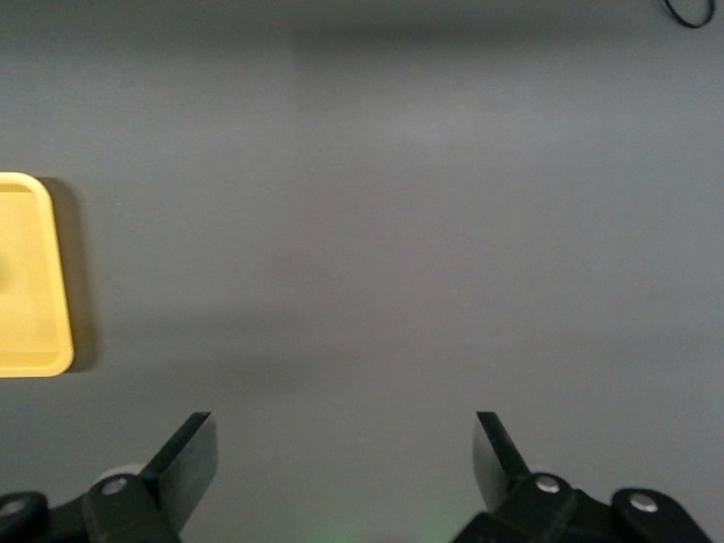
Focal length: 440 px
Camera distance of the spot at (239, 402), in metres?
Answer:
0.624 m
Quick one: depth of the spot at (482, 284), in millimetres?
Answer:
601 mm
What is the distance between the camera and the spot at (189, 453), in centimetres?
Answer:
12.8 cm
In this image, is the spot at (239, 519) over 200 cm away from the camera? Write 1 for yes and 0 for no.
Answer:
0
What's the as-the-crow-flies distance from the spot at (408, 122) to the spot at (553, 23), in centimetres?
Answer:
21.5 cm
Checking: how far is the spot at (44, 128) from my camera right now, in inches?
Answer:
21.4 in
